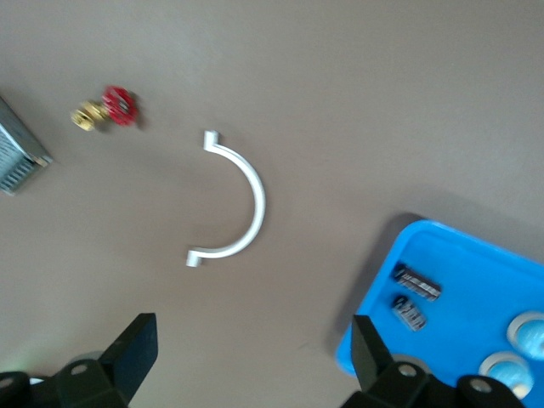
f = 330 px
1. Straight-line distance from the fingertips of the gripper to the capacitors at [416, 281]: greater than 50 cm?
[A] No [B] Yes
A
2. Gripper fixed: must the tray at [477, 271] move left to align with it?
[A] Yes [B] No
A
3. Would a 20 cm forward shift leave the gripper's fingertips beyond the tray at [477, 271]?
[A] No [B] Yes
A
